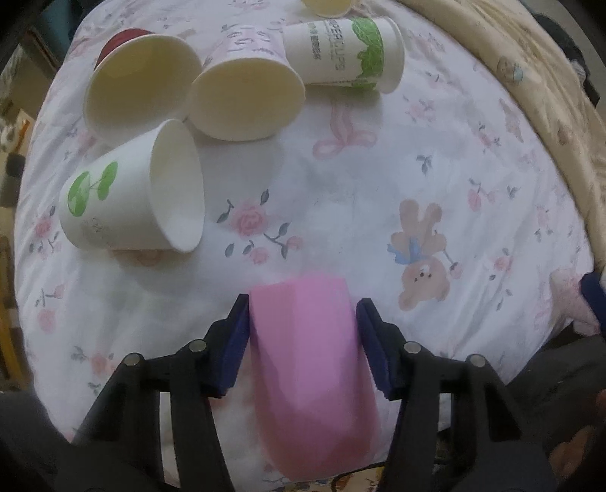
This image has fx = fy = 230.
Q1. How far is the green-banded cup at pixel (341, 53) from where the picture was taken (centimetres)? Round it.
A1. It's 12 cm away.

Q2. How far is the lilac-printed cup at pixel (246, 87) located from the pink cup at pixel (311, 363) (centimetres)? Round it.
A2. 14 cm

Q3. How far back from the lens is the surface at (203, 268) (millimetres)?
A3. Close to 135 mm.

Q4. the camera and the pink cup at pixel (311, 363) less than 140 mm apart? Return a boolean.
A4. true

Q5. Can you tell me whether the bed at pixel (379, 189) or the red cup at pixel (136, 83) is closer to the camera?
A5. It's the red cup.

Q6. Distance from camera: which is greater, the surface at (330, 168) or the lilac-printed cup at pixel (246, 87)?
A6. the surface at (330, 168)

